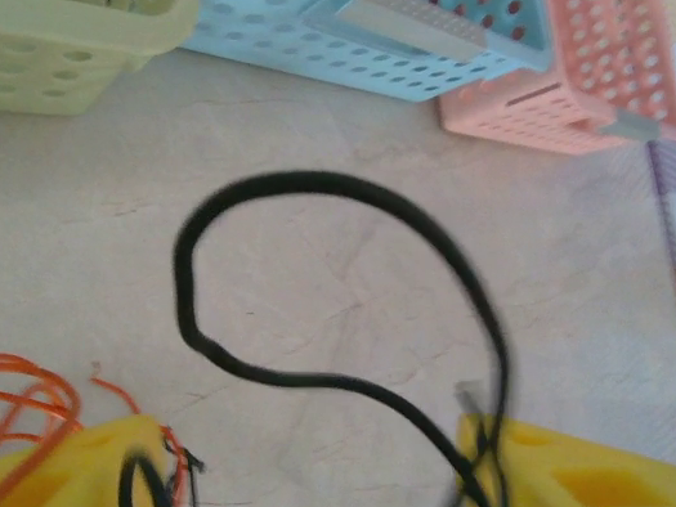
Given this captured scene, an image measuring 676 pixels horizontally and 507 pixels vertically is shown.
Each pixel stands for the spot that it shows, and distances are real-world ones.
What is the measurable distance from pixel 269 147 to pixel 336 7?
0.08m

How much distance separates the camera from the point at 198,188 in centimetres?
21.4

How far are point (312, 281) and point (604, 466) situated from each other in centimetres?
18.2

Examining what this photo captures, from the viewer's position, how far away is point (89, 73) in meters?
0.15

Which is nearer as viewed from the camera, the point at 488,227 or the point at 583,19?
the point at 488,227

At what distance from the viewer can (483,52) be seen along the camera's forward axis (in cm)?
22.6

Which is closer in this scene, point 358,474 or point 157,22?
point 157,22

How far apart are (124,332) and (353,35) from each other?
15.3cm

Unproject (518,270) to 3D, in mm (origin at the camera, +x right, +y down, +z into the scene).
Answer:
(129, 12, 371)

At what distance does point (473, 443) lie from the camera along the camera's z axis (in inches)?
3.44

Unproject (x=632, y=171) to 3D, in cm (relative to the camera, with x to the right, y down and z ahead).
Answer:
(31.0, -8.6, 54.9)

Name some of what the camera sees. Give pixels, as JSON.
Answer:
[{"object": "black cable", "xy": [326, 185]}]

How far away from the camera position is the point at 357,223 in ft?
0.90

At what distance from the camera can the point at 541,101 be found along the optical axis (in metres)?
0.28

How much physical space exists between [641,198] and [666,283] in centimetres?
9.5

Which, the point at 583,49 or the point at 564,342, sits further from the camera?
the point at 583,49

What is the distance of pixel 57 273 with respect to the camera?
173 mm

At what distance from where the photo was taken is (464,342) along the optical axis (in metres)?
0.32
